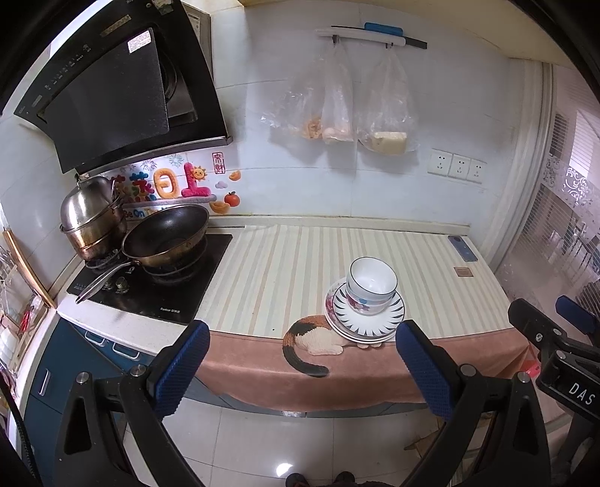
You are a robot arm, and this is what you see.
depth of the point at x=199, y=140
A rough figure will do.
Around 574 mm
At what distance from the camera does the point at x=360, y=289 appear? A rough figure will do.
Around 455 mm
camera to the point at x=154, y=88 distance pls
A rough figure will do.
Around 355 mm
